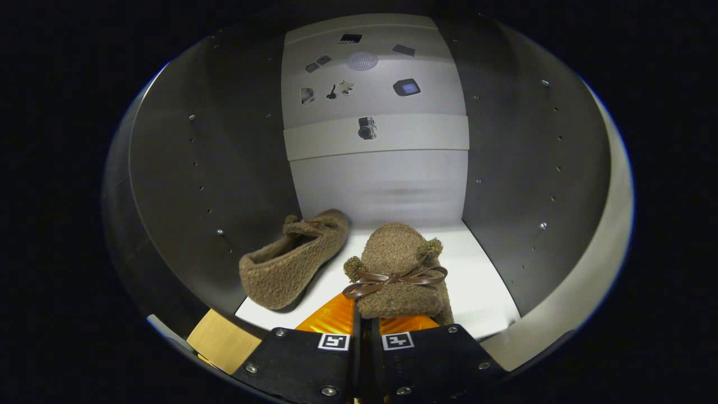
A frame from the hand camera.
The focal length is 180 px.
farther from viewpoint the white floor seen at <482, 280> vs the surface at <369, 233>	The surface at <369, 233>.
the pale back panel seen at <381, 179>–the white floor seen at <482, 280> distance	25.3 cm.
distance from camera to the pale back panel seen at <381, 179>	33.0 cm.
